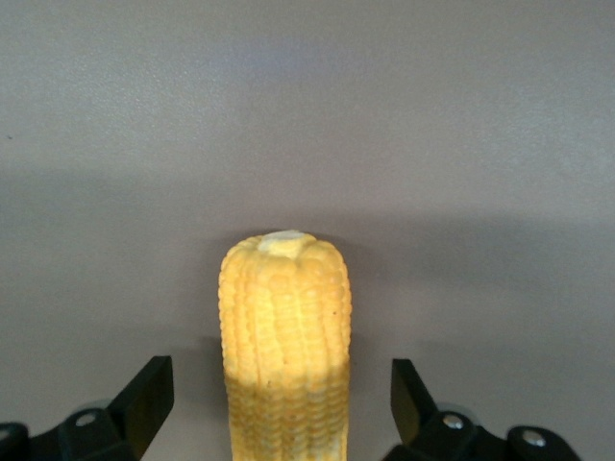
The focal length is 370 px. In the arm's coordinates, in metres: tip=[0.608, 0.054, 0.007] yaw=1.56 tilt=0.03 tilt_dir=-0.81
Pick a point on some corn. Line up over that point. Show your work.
Corn: pixel (285, 345)
Where the gripper would land: (285, 367)
Error right in the image: about 0.003 m
Error up in the image: about 0.026 m
Image right, in the arm's axes = (cos(yaw), sin(yaw)) = (cos(1.56), sin(1.56)) = (0.011, 1.000)
Image up, in the arm's axes = (-sin(yaw), cos(yaw)) = (-1.000, 0.011)
Move = error right * image right + error up * image up = 0.003 * (0.011, 1.000) + 0.026 * (-1.000, 0.011) = (-0.026, 0.003) m
New position = tip + move = (0.608, 0.054) + (-0.026, 0.003) = (0.582, 0.057) m
Distance to move = sqrt((-0.026)^2 + 0.003^2) = 0.026 m
Lined up before moving (within 0.02 m)? 0.026 >= 0.02, so no
